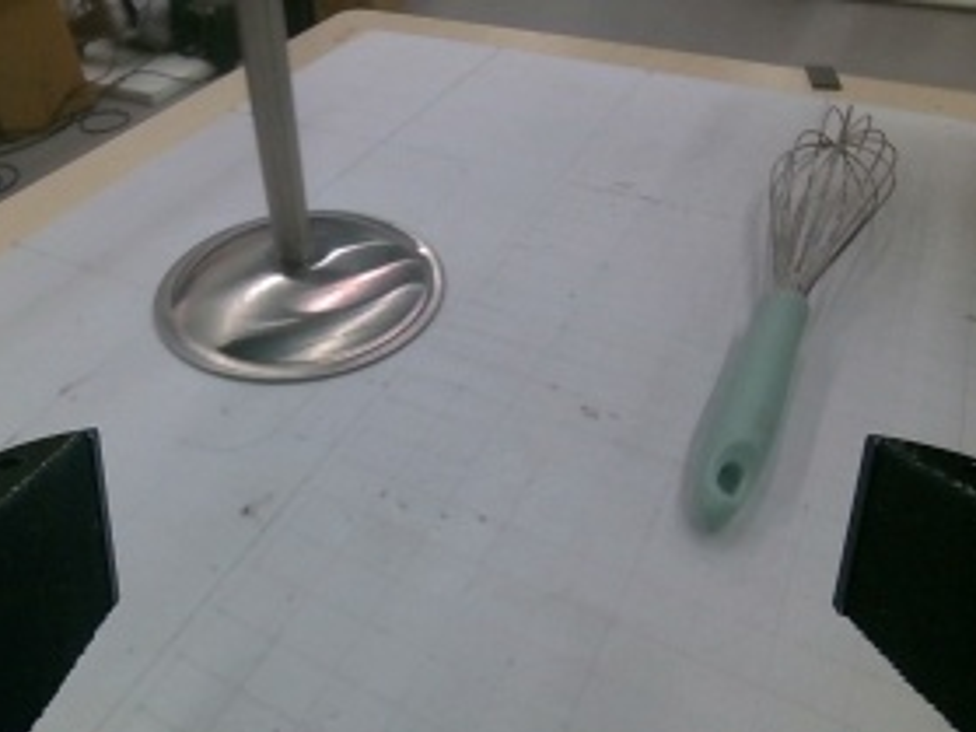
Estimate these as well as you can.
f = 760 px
Suppose the image is mirrored so that its top and bottom trade places. Is the pale teal handle then on the right or left side? Format: JSON
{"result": "right"}
Should the photographer's focus distance for the pale teal handle be set nearer or farther compared with that for the whisk? Format: JSON
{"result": "nearer"}
Because of the whisk, which side of the frame is the safe lane, right or left? Format: JSON
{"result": "left"}
If someone viewed this photo upside down, would the pale teal handle look higher than the whisk to them? Format: JSON
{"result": "yes"}
If objects in the photo were listed from top to bottom, which of the pale teal handle or the whisk would come earlier? Format: JSON
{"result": "the whisk"}
